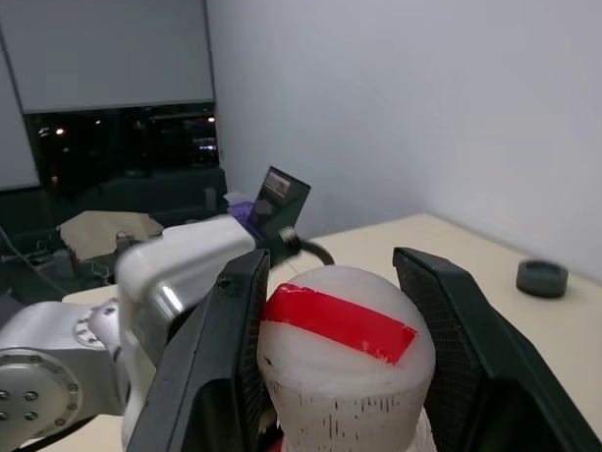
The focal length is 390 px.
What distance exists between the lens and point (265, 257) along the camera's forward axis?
0.294 feet

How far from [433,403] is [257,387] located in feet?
0.114

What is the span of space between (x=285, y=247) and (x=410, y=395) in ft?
0.318

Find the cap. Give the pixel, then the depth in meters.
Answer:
(342, 367), 0.069 meters

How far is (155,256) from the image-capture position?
0.119 metres

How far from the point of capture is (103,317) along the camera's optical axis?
0.655 ft

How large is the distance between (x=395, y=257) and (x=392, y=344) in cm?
3.9

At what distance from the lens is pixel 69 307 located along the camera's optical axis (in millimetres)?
217

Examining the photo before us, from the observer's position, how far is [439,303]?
77mm

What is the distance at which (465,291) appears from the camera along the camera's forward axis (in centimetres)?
7.5

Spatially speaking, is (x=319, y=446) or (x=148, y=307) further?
(x=148, y=307)

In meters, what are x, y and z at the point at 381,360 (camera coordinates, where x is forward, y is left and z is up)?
(0.069, -0.014, -0.024)

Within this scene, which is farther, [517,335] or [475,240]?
[475,240]

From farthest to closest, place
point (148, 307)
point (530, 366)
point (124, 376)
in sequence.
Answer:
point (124, 376) > point (148, 307) > point (530, 366)

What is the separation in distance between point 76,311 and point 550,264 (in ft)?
2.007

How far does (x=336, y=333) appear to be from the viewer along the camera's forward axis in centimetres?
7.3

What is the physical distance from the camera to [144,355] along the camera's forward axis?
0.132m

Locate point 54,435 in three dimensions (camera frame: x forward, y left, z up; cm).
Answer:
(20.5, 13.3, -11.3)
